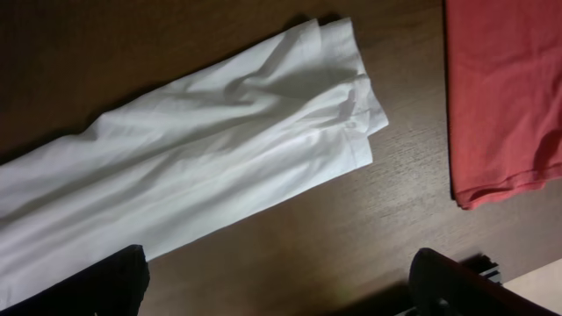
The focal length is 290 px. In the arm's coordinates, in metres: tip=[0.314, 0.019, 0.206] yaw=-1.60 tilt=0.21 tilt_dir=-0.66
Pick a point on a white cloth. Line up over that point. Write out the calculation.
White cloth: at (252, 130)
Going straight down, the gripper lands at: (254, 137)
Error right in the image ≈ -0.002 m
Error up in the image ≈ 0.008 m
Image right, in the arm's axes = (cos(yaw), sin(yaw)) = (cos(-1.60), sin(-1.60)) = (-0.029, -1.000)
Image up, in the arm's axes = (-sin(yaw), cos(yaw)) = (1.000, -0.029)
Move = error right × image right + error up × image up = -0.002 × (-0.029, -1.000) + 0.008 × (1.000, -0.029) = (0.008, 0.002) m
New position = tip + move = (0.314, 0.019) + (0.008, 0.002) = (0.322, 0.021) m
Distance to move = √(0.008² + 0.002²) = 0.008 m
Already lined up (within 0.02 m)? 0.008 < 0.02, so yes
